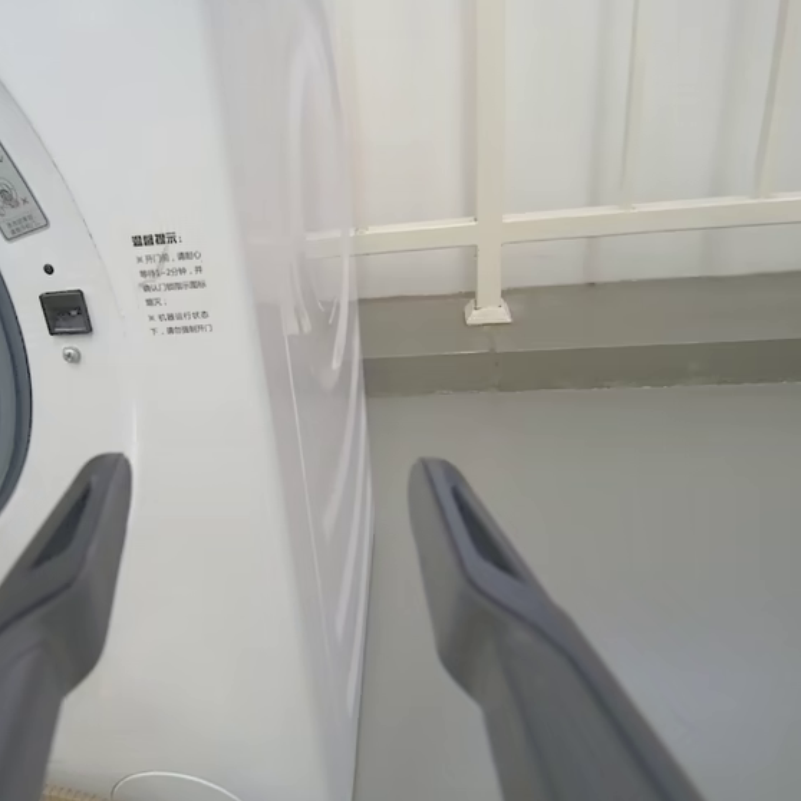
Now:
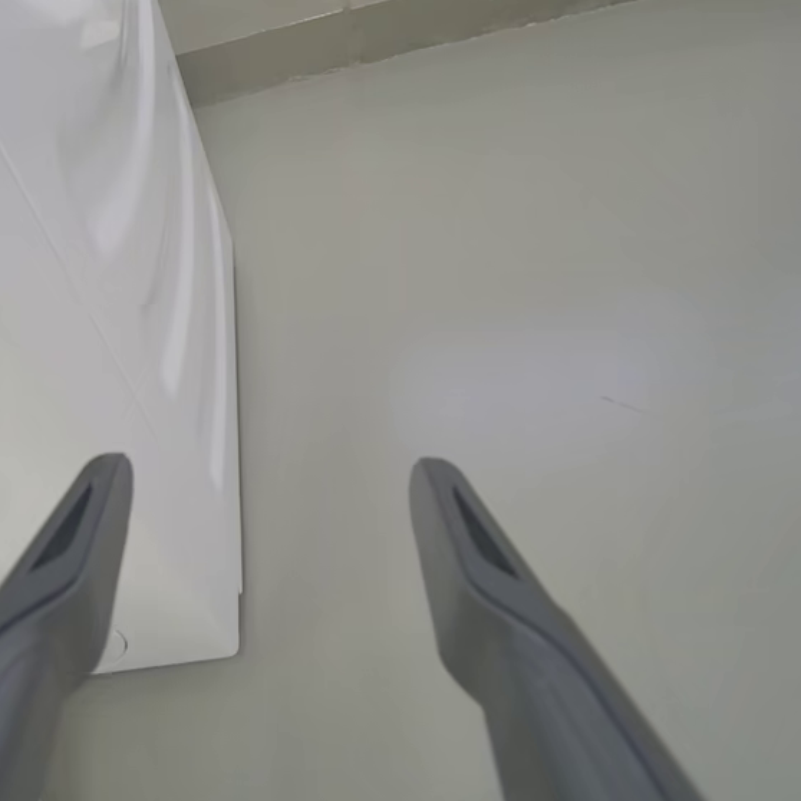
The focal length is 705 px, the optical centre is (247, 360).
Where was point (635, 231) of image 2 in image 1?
[721, 588]
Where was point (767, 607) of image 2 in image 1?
out of view
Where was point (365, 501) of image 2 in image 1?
[461, 771]
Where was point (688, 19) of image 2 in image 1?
[787, 408]
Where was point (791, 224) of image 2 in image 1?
out of view
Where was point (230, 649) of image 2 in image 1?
out of view
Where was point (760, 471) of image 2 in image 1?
out of view
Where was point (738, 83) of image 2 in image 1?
out of view
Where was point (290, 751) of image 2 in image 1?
out of view
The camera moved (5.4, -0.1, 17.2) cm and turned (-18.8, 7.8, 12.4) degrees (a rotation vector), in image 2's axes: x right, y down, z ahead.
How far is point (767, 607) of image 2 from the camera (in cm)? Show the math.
Same point in image 1: out of view, so can't triangulate
Depth by eye ≈ 36.8 cm
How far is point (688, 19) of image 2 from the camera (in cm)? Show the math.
Same point in image 1: (787, 408)
Lens distortion: too large to triangulate
Depth by eye ≈ 77.6 cm
